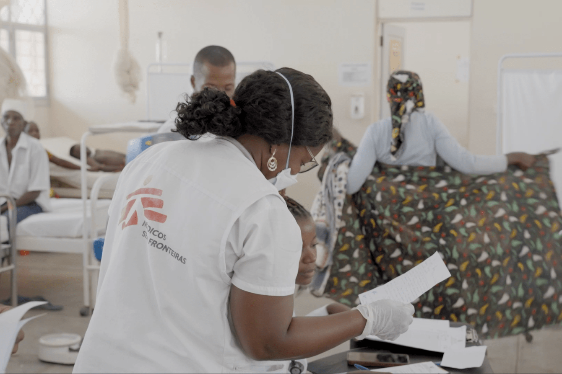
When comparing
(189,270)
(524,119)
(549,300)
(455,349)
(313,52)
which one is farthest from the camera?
(313,52)

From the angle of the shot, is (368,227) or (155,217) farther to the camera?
(368,227)

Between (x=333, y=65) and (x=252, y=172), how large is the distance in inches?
196

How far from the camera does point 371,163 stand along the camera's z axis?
3.22 meters

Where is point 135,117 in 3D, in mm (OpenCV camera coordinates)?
(-1718, -821, 6766)

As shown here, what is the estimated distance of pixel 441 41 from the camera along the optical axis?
8.82 meters

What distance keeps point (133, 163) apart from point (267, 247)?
436 mm

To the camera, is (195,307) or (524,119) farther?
(524,119)

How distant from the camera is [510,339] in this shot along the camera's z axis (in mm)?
3621

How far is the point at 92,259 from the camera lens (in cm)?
427

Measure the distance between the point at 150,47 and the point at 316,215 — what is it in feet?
13.0

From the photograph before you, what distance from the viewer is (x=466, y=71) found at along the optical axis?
895 centimetres

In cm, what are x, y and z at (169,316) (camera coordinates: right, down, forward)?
(-22, 25, 111)

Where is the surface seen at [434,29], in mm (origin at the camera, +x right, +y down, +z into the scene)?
(2358, -2425, 8805)

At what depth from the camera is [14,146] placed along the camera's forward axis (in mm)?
4234

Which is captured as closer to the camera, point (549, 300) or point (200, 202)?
point (200, 202)

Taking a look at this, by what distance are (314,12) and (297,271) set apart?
206 inches

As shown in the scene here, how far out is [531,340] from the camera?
141 inches

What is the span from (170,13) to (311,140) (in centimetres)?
565

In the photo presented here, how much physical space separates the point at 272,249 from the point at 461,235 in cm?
208

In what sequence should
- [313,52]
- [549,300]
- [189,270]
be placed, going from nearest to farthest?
1. [189,270]
2. [549,300]
3. [313,52]

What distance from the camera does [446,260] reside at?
9.61 feet

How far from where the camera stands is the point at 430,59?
349 inches
